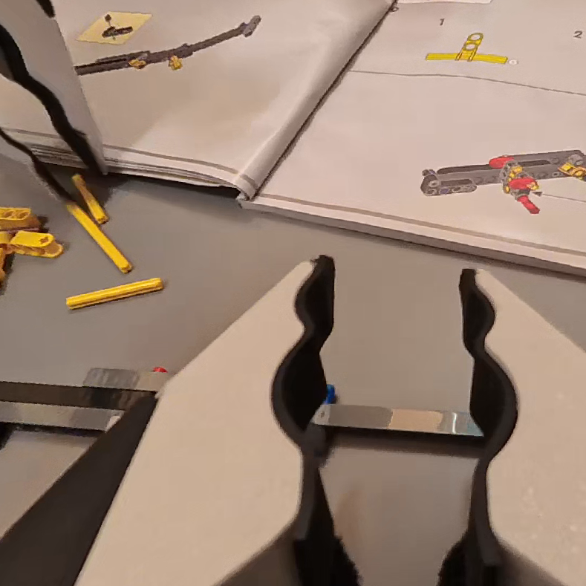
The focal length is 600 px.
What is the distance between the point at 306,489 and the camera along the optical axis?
0.253ft

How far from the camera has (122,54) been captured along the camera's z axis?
0.381 metres

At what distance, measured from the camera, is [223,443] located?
8.8 centimetres

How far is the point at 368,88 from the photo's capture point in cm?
29.7

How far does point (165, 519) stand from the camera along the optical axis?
0.077 metres

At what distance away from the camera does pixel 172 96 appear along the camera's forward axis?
332 millimetres

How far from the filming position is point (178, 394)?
0.099 metres
